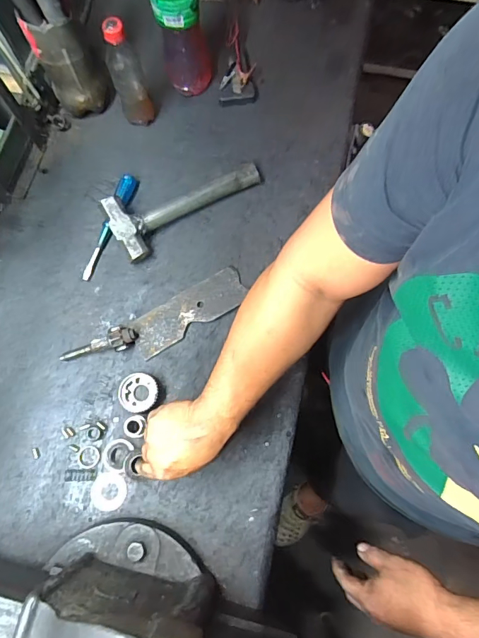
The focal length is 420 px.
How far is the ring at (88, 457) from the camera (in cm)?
64.1
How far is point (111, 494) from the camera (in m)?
0.62
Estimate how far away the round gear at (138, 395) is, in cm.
65.2
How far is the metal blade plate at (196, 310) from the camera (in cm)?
69.7
